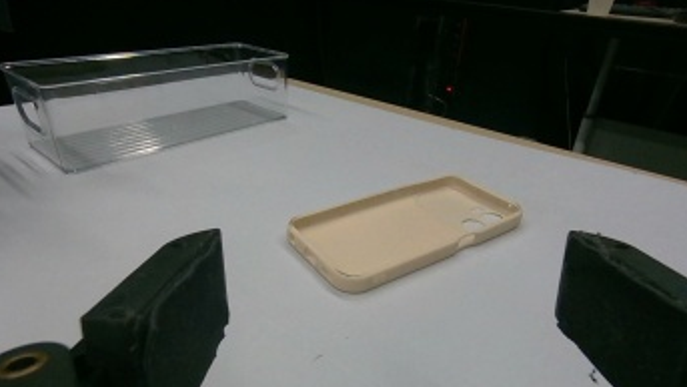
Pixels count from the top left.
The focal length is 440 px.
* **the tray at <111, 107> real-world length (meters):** 0.252
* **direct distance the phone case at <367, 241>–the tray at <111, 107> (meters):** 0.255
